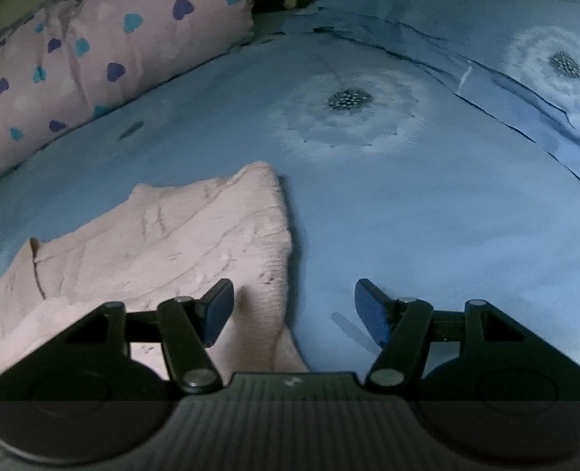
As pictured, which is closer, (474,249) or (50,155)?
(474,249)

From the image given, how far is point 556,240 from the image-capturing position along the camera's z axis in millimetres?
157

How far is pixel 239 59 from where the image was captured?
55.8cm

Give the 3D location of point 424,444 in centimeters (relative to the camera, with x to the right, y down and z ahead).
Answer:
(2.1, 3.4, 4.0)

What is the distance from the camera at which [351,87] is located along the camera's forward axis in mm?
347

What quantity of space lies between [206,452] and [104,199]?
37.2cm

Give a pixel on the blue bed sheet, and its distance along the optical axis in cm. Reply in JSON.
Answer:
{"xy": [376, 219], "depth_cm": 21.4}

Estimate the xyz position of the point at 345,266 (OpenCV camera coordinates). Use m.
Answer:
(0.034, 0.020, 0.197)

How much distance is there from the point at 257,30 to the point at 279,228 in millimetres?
718

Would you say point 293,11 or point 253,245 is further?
point 293,11

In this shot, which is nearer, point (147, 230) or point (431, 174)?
point (431, 174)

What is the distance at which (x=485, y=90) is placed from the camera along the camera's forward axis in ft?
0.848

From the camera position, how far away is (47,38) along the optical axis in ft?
1.484

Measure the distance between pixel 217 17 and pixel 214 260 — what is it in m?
0.545

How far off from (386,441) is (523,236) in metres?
0.189

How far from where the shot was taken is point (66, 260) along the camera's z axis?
0.279m

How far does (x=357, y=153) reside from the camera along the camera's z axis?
0.265 meters

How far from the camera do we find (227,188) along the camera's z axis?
0.808ft
